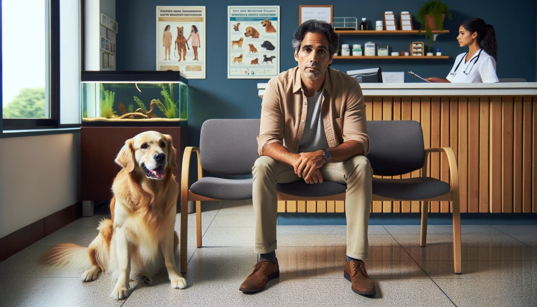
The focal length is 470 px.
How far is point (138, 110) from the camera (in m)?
4.20
